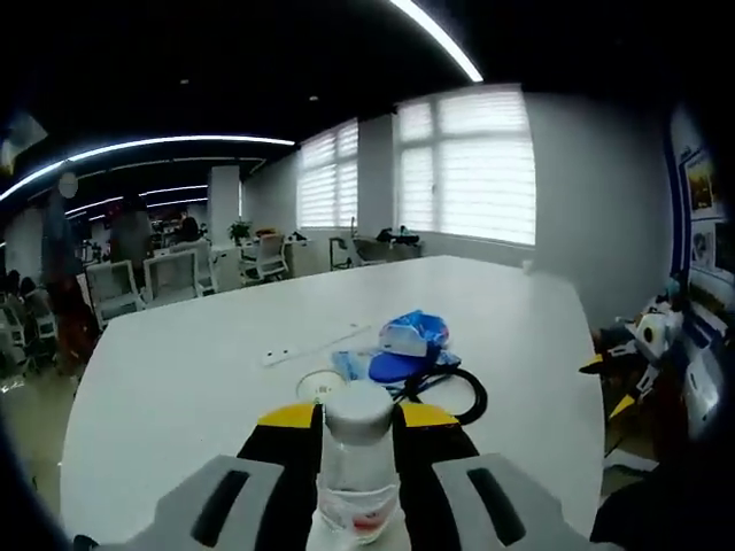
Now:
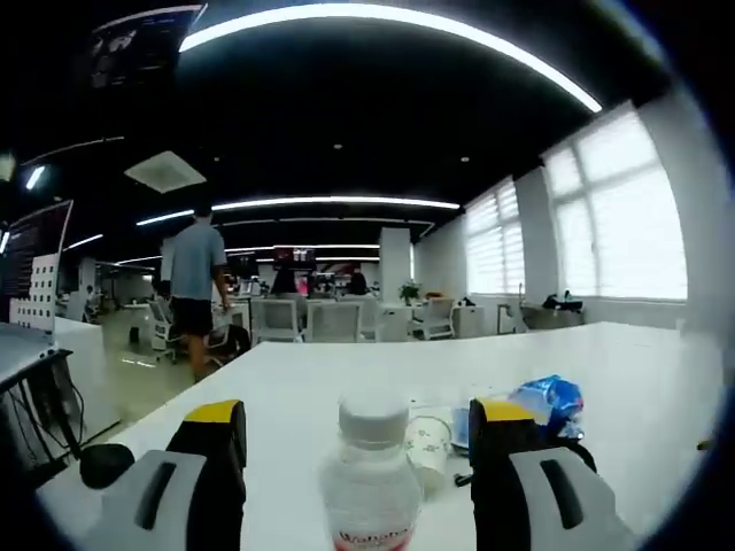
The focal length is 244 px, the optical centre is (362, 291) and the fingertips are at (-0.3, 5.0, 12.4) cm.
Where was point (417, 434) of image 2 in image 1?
[322, 390]
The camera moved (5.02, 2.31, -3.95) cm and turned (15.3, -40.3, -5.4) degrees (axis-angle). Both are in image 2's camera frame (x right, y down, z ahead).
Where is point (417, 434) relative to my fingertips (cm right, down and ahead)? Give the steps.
Match in image 1: (322, 390)
Lens distortion: too large to triangulate
Depth by eye ≈ 24.7 cm
Right of the camera ≈ 6.5 cm
Down from the camera ≈ 16.8 cm
Offset = (right, down, depth) − fingertips = (6.5, 16.8, 24.7) − (-0.3, 5.0, 12.4) = (6.8, 11.8, 12.3) cm
Would the fingertips close on that exact spot? no
